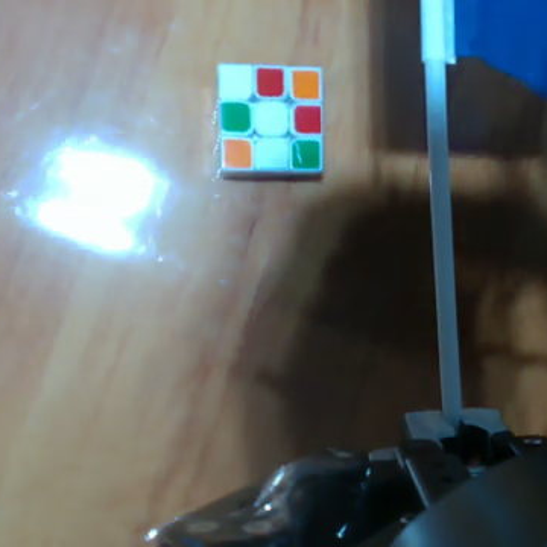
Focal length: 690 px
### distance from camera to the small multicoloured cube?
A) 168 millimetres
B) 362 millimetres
B) 362 millimetres

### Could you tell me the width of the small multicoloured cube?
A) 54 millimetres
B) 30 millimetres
A) 54 millimetres

